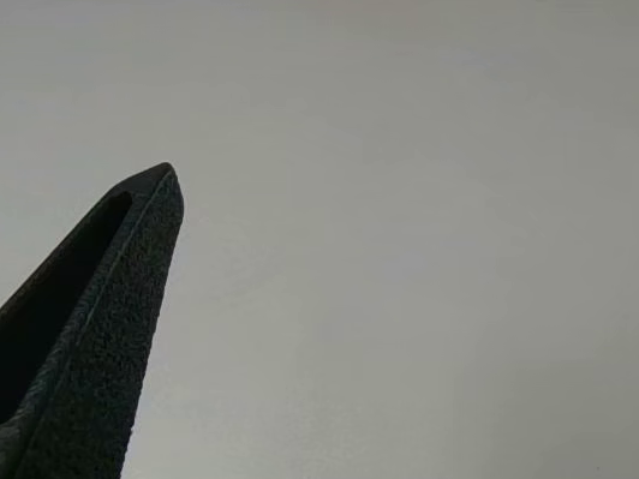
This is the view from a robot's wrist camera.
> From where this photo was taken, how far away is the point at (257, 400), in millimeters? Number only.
250
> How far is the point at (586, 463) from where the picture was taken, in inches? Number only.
8.8
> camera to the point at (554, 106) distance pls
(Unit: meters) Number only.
0.343
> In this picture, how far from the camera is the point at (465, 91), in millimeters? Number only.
354
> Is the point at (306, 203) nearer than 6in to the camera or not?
No.
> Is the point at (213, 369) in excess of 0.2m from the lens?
Yes.
